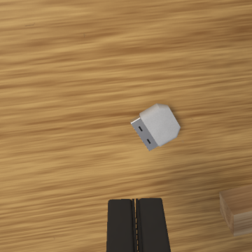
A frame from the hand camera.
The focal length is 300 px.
<question>Which is closer to where the photo was taken from, the surface at 128,25 or the surface at 183,179?
[A] the surface at 128,25 [B] the surface at 183,179</question>
<answer>A</answer>
<question>Which is closer to where the photo was taken from, the surface at 176,222 or the plug seen at 156,126?
[A] the plug seen at 156,126 [B] the surface at 176,222</question>
<answer>A</answer>
<question>Which is closer to where the photo was taken from, the surface at 94,60 or the block seen at 245,210?
[A] the surface at 94,60 [B] the block seen at 245,210</question>
<answer>A</answer>
<question>Range to the surface at 157,150?
[A] 23 centimetres [B] 12 centimetres</question>
<answer>A</answer>
